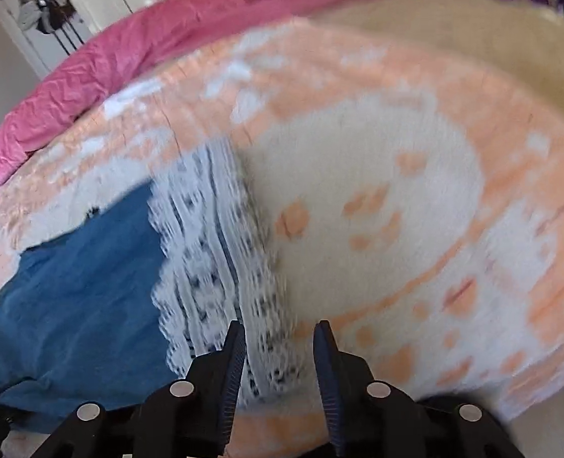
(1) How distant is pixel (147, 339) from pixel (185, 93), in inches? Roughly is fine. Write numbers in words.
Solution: sixteen inches
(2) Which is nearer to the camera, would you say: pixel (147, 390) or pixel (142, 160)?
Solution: pixel (147, 390)
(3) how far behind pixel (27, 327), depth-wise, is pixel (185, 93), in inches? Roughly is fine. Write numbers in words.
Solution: ten inches
